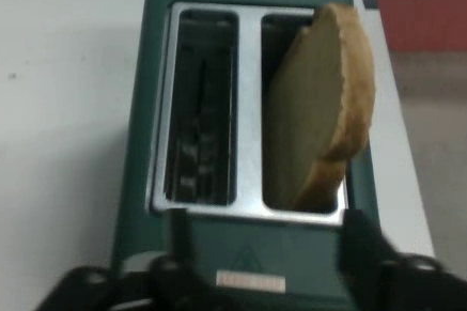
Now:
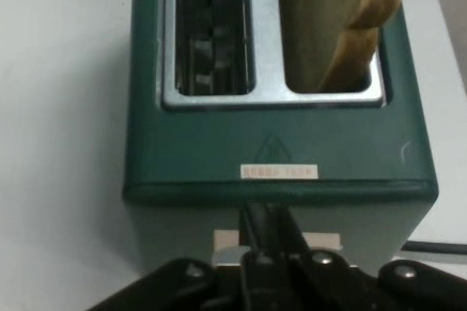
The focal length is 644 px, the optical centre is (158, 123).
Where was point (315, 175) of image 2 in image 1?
[283, 288]
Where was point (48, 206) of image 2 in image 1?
[26, 287]
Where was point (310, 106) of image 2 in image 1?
[282, 224]
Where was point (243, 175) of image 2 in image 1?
[218, 281]
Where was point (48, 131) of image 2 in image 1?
[34, 213]
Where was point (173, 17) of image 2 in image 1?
[167, 129]
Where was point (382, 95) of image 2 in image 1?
[346, 220]
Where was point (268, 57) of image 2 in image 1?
[249, 174]
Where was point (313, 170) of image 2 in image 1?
[281, 283]
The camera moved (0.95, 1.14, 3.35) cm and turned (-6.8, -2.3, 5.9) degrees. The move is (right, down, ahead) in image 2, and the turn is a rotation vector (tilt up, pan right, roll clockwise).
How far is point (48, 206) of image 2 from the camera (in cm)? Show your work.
In image 1: (26, 287)
Lens distortion: small
With the camera's turn undone = (26, 287) rotated by (6.8, 2.3, -5.9) degrees = (69, 218)
Parallax in x = 69 - 48 = 21 px
Pixels from centre = 69 - 158 = -89 px
Depth = (focal length × move right - pixels from centre × move ahead) / parallax = (644 × 0.95 - (-89) × 3.35) / 21 = (611.8 - (-298.15)) / 21 = 909.95 / 21 = 43.3 cm
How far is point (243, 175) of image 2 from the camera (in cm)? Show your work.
In image 1: (218, 281)
Lens distortion: small
With the camera's turn undone = (218, 281) rotated by (6.8, 2.3, -5.9) degrees = (254, 194)
Parallax in y = 194 - 175 = 19 px
Pixels from centre = 194 - 123 = 71 px
Depth = (focal length × move down - pixels from centre × move ahead) / parallax = (644 × 1.14 - 71 × 3.35) / 19 = (734.16 - 237.85) / 19 = 496.31 / 19 = 26.1 cm
